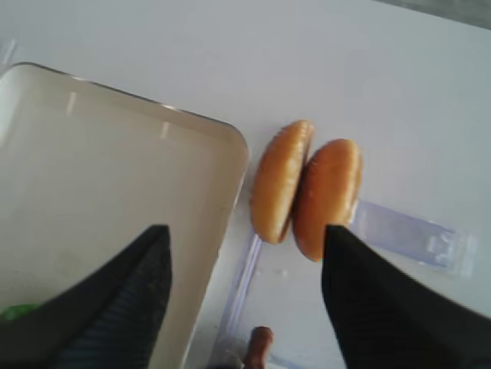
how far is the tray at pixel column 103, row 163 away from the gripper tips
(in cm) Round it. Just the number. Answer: 27
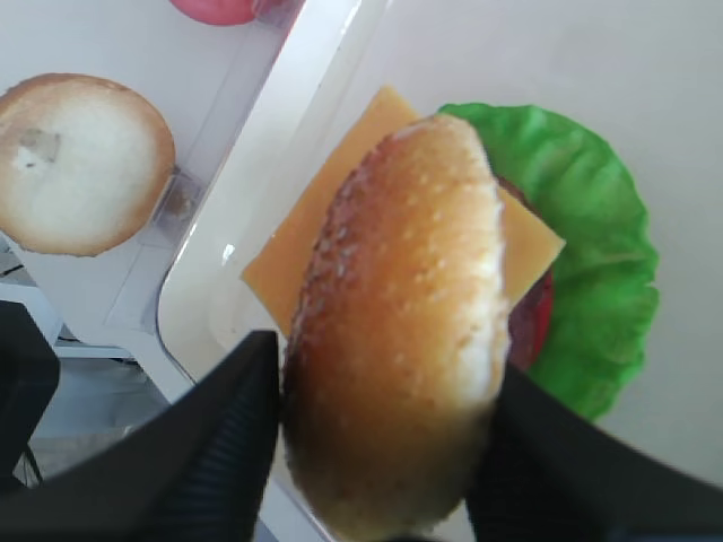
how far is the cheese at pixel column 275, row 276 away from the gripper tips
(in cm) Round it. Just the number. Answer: 9
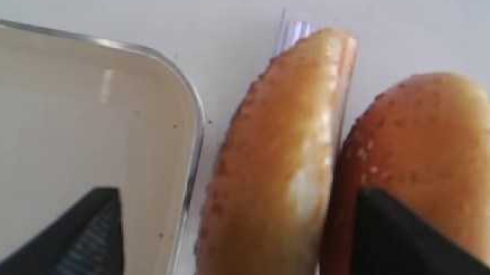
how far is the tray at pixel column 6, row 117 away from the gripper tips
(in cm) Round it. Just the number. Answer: 14
